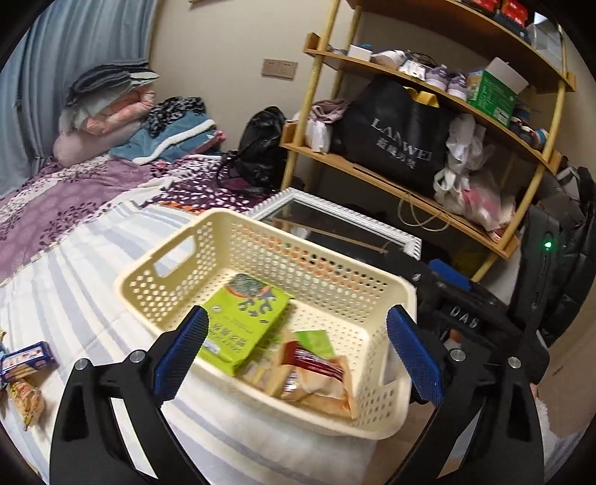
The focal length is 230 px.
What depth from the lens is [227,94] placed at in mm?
948

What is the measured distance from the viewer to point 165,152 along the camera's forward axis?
0.89m

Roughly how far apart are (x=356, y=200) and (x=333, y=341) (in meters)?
0.75

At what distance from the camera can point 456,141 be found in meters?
0.46

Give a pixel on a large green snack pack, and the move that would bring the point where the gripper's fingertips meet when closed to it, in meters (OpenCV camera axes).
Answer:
(245, 320), offset (-0.058, 0.053, 0.122)

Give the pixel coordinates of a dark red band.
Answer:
[314,362]

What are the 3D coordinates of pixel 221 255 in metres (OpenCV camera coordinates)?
(-0.114, 0.016, 0.340)

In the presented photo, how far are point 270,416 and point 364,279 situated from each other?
19.7cm

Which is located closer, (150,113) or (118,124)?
(118,124)

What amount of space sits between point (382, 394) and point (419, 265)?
131mm

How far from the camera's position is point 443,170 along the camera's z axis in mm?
522

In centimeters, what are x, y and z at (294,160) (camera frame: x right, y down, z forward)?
(-0.5, -26.2, 68.6)

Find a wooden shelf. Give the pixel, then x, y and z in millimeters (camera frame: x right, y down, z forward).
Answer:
(398, 191), at (278, -143, 565)

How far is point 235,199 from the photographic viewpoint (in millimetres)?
751

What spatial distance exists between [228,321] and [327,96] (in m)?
0.85

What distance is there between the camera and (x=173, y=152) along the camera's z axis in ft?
2.98

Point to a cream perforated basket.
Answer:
(174, 262)

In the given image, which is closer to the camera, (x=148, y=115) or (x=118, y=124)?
(x=118, y=124)

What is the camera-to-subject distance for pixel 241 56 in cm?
81.1

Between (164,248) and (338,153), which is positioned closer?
(164,248)

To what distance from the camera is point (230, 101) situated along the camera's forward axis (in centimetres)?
96.5
